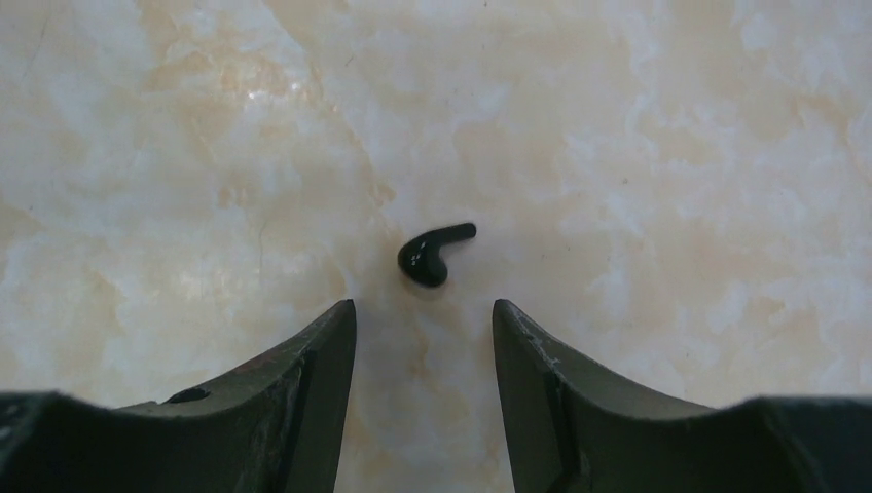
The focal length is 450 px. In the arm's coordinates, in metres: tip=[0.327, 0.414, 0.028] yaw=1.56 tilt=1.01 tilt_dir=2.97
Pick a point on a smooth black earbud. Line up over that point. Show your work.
Smooth black earbud: pixel (419, 259)
Where the gripper would land: (417, 310)
Gap right in the image ~ 0.000 m
Gap up in the image ~ 0.018 m
Image right, in the arm's axes = (cos(yaw), sin(yaw)) = (cos(1.56), sin(1.56)) = (0.011, 1.000)
Image up, in the arm's axes = (-sin(yaw), cos(yaw)) = (-1.000, 0.011)
Move = gap right * image right + gap up * image up = 0.000 * (0.011, 1.000) + 0.018 * (-1.000, 0.011) = (-0.018, 0.000) m
Target = tip + move = (0.327, 0.414) + (-0.018, 0.000) = (0.309, 0.414) m
Distance to move = sqrt((-0.018)**2 + 0.000**2) = 0.018 m
Already lined up (within 0.02 m)? 0.018 < 0.02, so yes
